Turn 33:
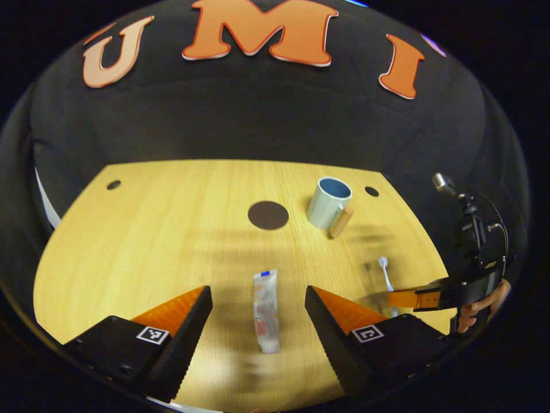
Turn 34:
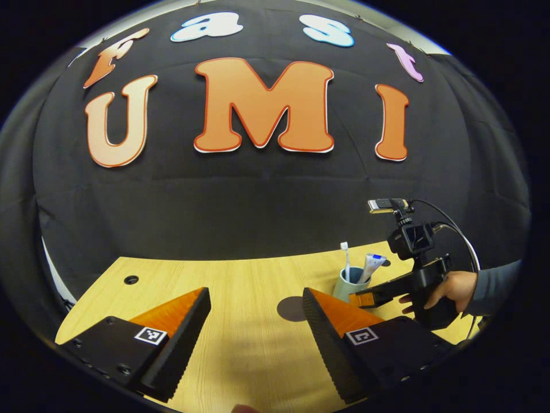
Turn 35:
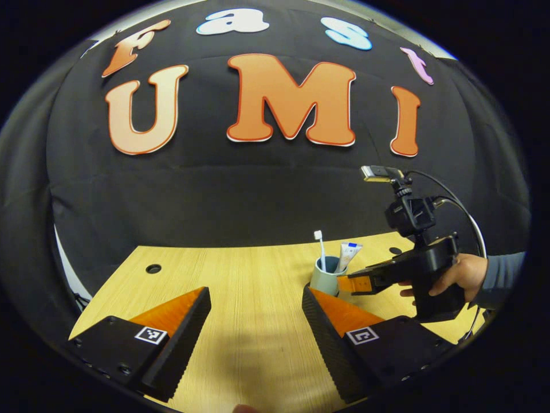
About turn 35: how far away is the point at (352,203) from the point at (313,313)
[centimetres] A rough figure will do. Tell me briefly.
Looks like 58 cm.
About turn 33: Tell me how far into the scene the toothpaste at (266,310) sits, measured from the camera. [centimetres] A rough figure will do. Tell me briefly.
Estimated at 22 cm.
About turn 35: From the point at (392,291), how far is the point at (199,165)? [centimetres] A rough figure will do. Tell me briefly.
I'd say 70 cm.
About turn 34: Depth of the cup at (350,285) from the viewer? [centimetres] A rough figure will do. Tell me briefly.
The camera is 37 cm from the cup at (350,285).
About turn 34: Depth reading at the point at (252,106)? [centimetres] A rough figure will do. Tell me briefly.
40 cm from the camera.
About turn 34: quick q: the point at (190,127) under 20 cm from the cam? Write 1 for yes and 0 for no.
0
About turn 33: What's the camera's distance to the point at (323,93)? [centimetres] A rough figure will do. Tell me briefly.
Maybe 38 cm.
